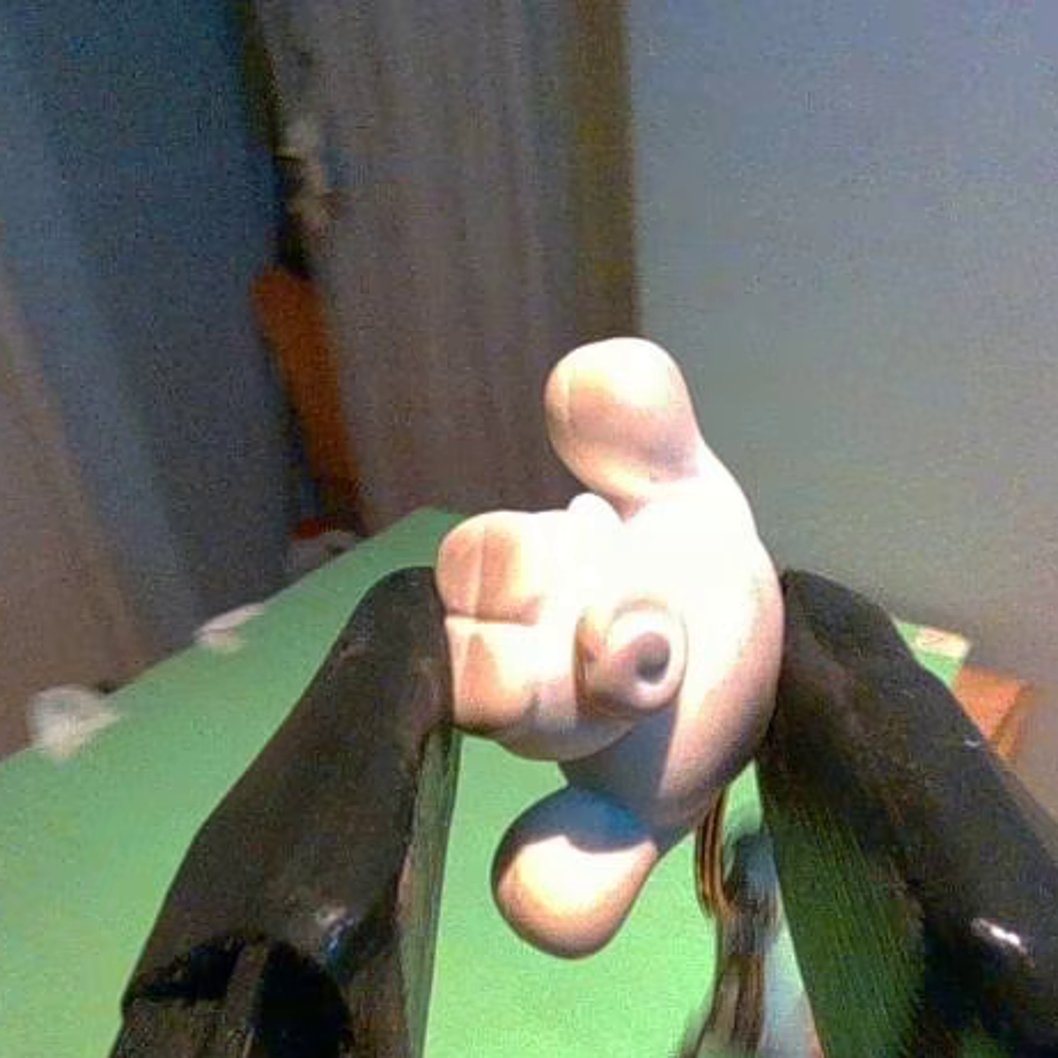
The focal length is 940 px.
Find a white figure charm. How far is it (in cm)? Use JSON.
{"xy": [616, 618], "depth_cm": 8.2}
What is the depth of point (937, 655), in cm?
57.7
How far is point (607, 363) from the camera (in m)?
0.092
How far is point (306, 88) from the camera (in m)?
0.902
